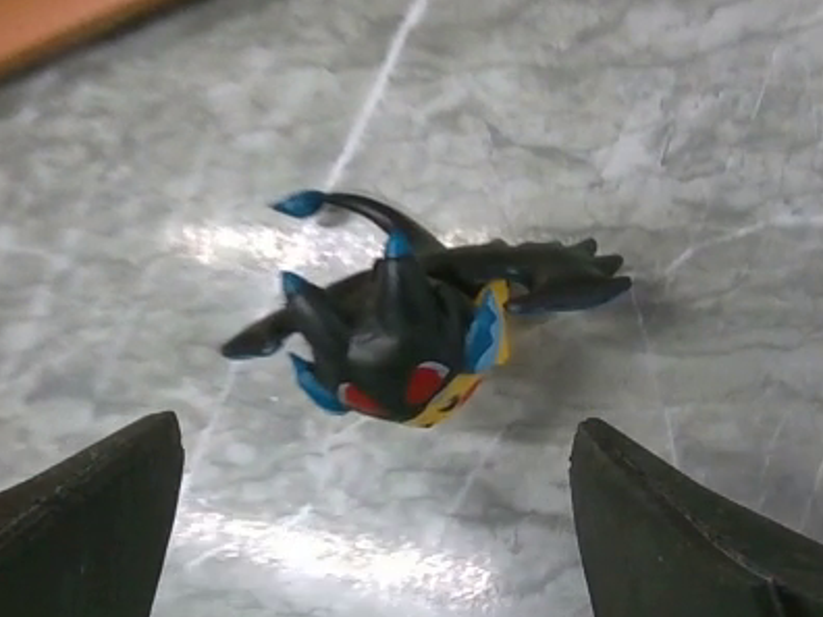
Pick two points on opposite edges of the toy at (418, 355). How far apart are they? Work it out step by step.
Physical size ≈ 4.0 cm
Edges: (406, 422), (440, 243)
Apparent size = sqrt((440 - 406)^2 + (422 - 243)^2) = 182 px
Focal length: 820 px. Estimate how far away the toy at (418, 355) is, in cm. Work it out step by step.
Depth = focal length * physical size / apparent size = 820 * 4.0 / 182 = 18.0 cm
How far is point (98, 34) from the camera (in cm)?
25.7
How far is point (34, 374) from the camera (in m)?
0.262
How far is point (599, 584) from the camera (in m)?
0.127
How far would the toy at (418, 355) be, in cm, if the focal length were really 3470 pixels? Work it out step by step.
Depth = focal length * physical size / apparent size = 3470 * 4.0 / 182 = 76.3 cm
